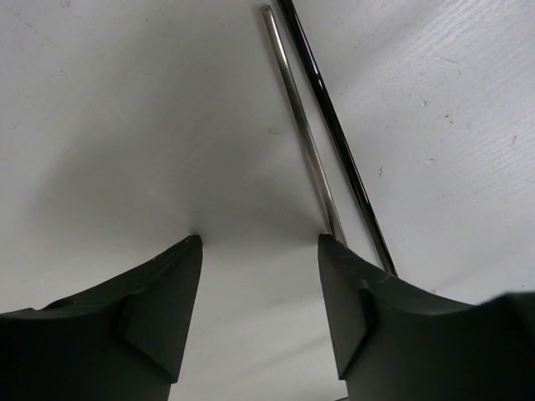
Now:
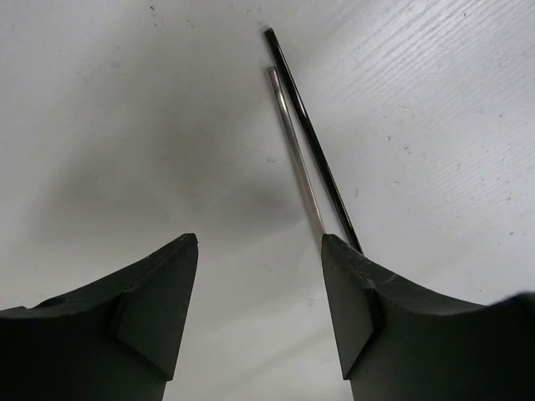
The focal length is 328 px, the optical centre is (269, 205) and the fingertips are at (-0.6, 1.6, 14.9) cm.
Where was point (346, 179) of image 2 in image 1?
[368, 155]
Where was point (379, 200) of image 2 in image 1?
[409, 182]
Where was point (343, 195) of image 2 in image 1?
[363, 174]
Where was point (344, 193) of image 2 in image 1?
[365, 172]
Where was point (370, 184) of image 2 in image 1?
[398, 161]
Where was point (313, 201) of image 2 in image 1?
[325, 183]
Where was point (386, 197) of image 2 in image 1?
[417, 178]
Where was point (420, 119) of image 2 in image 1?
[469, 77]
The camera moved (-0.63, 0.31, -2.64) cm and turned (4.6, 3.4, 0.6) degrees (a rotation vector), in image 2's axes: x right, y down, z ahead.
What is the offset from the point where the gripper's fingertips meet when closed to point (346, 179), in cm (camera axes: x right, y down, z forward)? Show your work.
Same point in image 1: (368, 155)
Lens distortion: small
Without the rotation = (368, 155) rotated by (-4.6, -3.4, -0.6) degrees = (346, 181)
Parallax in y = 181 − 179 = 2 px, too small to triangulate
Estimated depth ≈ 15.1 cm
Right of the camera = (x − centre x) × depth ÷ focal length = (346 − 269) × 15.1 ÷ 328 = 3.5 cm
Down from the camera = (y − centre y) × depth ÷ focal length = (179 − 205) × 15.1 ÷ 328 = -1.2 cm
Offset = (right, down, depth) − fingertips = (3.5, -1.2, 15.1) − (-0.6, 1.6, 14.9) = (4.1, -2.8, 0.2) cm
Would the fingertips close on that exact spot? no
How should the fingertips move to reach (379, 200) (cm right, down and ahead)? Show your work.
Same point in image 1: (409, 182)
Lens distortion: small
Without the rotation = (409, 182) rotated by (-4.6, -3.4, -0.6) degrees = (386, 207)
Parallax in x = 386 − 379 = 7 px, too small to triangulate
Estimated depth ≈ 16.1 cm
Right of the camera = (x − centre x) × depth ÷ focal length = (379 − 269) × 16.1 ÷ 328 = 5.4 cm
Down from the camera = (y − centre y) × depth ÷ focal length = (200 − 205) × 16.1 ÷ 328 = -0.2 cm
Offset = (right, down, depth) − fingertips = (5.4, -0.2, 16.1) − (-0.6, 1.6, 14.9) = (6.0, -1.8, 1.2) cm
Would the fingertips close on that exact spot? no
